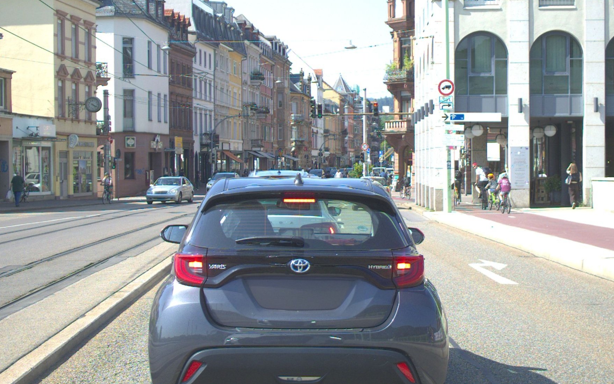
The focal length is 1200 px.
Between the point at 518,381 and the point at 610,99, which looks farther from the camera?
the point at 610,99

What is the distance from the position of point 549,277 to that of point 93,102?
57.0m

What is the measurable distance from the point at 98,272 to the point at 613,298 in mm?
7393

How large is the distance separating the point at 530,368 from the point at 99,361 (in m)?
3.45

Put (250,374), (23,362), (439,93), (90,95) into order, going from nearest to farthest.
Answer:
(250,374) < (23,362) < (439,93) < (90,95)

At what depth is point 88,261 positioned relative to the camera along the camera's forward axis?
19822mm

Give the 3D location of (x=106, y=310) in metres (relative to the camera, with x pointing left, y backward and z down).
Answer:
(2.04, -12.21, 1.20)

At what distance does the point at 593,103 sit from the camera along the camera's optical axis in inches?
1796

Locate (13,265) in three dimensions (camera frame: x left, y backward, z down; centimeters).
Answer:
(469, -1911, 116)

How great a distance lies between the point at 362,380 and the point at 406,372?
1.06ft

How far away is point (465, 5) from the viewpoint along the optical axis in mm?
45559

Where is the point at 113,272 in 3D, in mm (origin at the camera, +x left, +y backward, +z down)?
(2792, -17248, 1150)

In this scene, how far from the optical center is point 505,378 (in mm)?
9157

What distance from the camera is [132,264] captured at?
18829 millimetres

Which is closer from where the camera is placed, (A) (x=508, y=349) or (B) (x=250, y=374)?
(B) (x=250, y=374)

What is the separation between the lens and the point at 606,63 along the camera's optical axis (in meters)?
45.3

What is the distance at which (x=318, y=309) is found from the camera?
6.72 meters

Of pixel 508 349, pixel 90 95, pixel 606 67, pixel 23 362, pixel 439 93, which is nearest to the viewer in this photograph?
pixel 23 362

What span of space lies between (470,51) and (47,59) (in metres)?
28.3

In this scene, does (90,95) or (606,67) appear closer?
(606,67)

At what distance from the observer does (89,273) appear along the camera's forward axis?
17.8 meters

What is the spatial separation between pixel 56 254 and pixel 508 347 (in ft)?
40.4

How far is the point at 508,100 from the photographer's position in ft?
150
